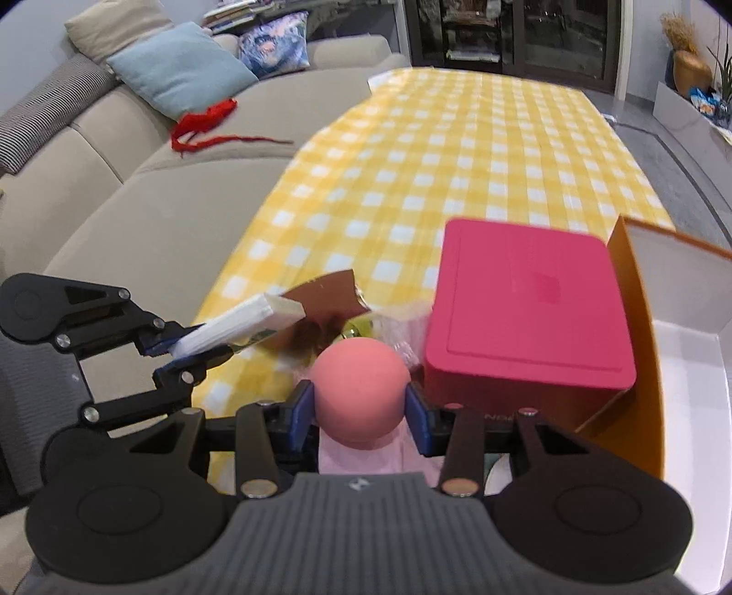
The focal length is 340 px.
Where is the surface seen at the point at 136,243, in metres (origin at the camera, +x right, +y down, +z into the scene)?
(-0.387, -0.113, 0.495)

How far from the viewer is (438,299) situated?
180 mm

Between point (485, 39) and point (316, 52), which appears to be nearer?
point (316, 52)

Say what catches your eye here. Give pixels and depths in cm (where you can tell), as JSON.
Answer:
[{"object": "pink ball", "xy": [362, 396], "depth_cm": 14.1}, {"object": "pink cloth", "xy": [366, 458]}, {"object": "red box", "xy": [531, 311], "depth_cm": 16.4}, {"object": "sofa", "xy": [137, 215], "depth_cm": 55.8}, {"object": "open orange box", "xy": [641, 330], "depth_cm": 15.0}, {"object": "yellow checked table", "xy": [458, 160], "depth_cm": 46.8}]

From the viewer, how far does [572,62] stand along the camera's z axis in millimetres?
1751

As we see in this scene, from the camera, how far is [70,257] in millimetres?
540

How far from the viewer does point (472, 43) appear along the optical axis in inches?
73.95

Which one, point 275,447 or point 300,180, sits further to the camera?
point 300,180

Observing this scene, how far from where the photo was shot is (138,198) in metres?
0.61

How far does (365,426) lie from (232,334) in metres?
0.08

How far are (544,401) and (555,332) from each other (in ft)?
0.12

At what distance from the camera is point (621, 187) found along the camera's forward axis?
38.9 centimetres

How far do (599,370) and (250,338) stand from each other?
0.614 feet

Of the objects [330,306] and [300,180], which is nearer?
[330,306]

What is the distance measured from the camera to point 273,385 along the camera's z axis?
0.29 m

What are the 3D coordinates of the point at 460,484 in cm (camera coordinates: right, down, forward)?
(2.1, 3.7, 6.3)

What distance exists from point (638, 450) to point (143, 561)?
0.20m

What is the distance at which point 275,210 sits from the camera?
0.45 meters
